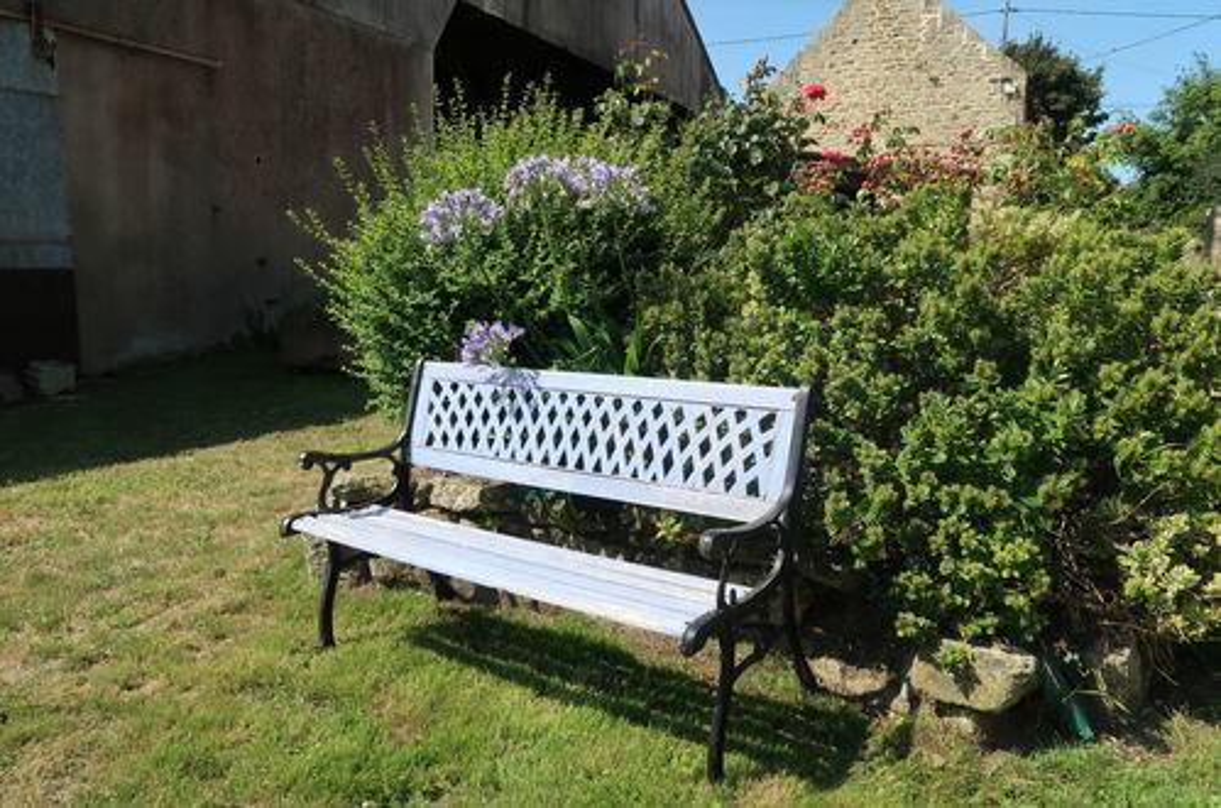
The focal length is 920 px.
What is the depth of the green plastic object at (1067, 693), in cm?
268.8
